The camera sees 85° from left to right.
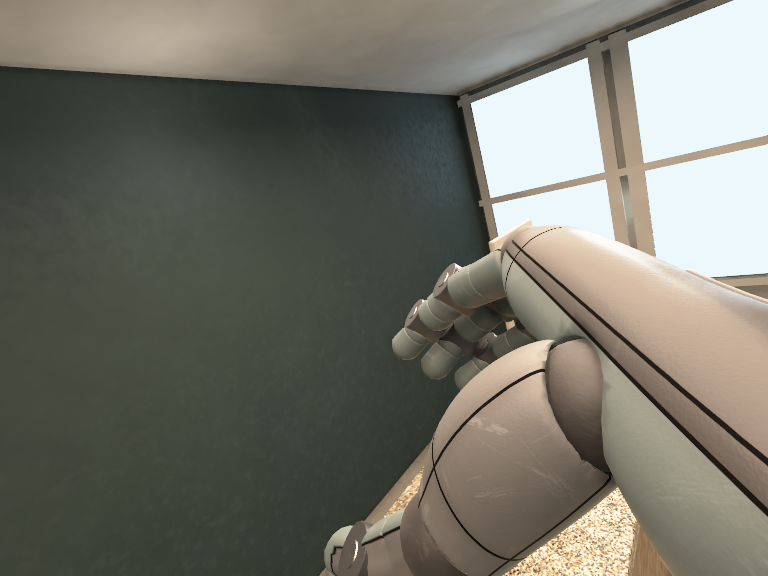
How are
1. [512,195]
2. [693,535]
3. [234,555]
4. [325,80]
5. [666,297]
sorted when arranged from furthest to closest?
[512,195], [325,80], [234,555], [666,297], [693,535]

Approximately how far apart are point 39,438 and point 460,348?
71.93 inches

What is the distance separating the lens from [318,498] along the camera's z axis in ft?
7.894

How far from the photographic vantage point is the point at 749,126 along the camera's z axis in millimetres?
2948

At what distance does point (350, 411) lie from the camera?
2.661 m

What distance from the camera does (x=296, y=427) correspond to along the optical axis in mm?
2325

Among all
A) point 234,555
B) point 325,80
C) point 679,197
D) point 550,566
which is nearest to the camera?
point 550,566

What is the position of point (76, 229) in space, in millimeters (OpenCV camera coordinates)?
(-1173, -223, 1598)

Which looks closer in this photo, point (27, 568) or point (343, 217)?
point (27, 568)

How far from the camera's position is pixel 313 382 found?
2444 mm

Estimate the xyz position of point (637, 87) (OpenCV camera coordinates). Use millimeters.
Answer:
(1962, -1552, 3241)

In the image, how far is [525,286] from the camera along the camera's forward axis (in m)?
0.113

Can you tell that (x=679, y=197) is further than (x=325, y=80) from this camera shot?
Yes

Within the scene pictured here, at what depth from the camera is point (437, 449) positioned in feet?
0.323

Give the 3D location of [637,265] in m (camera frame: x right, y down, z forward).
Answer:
(0.054, -0.005, 0.090)

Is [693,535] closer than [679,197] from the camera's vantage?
Yes

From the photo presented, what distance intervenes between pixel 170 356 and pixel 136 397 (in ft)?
0.673

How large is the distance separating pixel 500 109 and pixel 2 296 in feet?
12.485

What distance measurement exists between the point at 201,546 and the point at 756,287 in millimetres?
4181

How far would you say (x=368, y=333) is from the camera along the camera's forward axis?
2.852 m

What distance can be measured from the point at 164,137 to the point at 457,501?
7.146 ft

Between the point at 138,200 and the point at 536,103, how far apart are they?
3.300 metres

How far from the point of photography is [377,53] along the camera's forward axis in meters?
2.357
